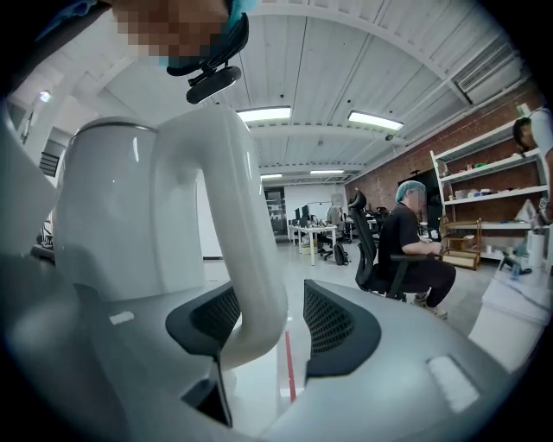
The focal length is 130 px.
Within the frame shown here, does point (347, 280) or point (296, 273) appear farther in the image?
point (296, 273)

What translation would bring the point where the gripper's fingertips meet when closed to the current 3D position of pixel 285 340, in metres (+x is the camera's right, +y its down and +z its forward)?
(0.098, 0.977, 0.761)

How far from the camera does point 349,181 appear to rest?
184.72 inches

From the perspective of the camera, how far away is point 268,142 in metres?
2.912

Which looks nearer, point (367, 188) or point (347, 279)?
point (347, 279)

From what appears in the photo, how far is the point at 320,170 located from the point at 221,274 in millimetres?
4090

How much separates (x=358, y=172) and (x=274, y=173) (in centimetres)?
322.7

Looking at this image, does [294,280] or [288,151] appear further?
[288,151]

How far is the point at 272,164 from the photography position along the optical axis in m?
4.166

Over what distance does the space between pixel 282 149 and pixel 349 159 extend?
7.957ft

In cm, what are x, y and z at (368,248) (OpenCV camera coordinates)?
(70.6, 22.3, 85.4)

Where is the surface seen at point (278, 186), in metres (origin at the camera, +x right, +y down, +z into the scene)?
(0.143, -1.177, 4.765)

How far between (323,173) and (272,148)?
2.076 meters

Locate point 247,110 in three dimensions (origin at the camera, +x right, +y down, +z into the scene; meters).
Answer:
(-0.369, -1.476, 1.462)

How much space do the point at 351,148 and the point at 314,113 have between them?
193.4 cm

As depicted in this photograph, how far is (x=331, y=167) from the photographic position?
14.005ft

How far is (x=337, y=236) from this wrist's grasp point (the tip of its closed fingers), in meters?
3.041

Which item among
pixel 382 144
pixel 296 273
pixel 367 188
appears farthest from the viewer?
pixel 367 188

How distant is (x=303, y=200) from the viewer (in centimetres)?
462.9

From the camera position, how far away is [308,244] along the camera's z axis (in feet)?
11.357

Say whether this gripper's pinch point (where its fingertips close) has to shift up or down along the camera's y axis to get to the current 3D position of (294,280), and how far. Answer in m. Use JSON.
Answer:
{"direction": "down", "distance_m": 0.960}

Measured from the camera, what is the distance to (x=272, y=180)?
4.618 metres

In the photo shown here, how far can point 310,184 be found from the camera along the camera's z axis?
15.234 ft

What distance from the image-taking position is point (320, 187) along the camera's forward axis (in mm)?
4600

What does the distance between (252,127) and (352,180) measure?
415.9 centimetres

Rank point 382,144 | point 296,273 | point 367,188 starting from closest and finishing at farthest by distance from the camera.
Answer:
point 296,273 < point 382,144 < point 367,188
